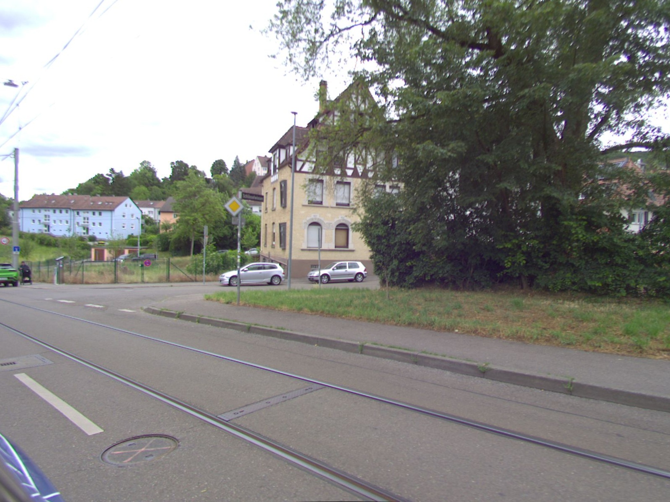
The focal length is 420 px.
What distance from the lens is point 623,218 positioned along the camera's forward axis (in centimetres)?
1015

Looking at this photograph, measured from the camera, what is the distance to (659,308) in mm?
7941

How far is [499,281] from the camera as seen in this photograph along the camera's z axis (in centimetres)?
1217

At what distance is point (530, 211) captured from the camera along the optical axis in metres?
10.9

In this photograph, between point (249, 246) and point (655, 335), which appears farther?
point (249, 246)

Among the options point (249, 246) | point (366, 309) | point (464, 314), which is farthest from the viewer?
point (249, 246)

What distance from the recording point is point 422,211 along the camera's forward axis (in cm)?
1213

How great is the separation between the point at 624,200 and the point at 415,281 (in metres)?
6.02

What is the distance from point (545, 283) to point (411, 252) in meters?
4.05

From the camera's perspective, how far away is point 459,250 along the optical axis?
40.4 ft

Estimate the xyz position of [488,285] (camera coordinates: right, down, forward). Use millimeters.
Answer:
(4351, 934, 11702)

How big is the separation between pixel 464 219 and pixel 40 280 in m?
32.9

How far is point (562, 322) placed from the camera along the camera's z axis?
7219 mm

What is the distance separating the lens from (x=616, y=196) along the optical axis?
10.4 meters

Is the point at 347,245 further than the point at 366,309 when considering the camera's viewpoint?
Yes

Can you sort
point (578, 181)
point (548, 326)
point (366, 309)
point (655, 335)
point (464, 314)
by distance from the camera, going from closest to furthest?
1. point (655, 335)
2. point (548, 326)
3. point (464, 314)
4. point (366, 309)
5. point (578, 181)

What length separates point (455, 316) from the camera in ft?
26.3

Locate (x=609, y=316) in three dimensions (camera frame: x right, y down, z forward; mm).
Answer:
(5054, 1166, 7512)

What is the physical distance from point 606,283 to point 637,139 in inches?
187

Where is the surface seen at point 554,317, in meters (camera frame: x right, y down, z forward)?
(4.01, 1.19, 7.49)

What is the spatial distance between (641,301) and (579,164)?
3.50m

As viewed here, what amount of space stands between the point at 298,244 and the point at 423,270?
1881 cm

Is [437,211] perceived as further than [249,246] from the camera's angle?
No
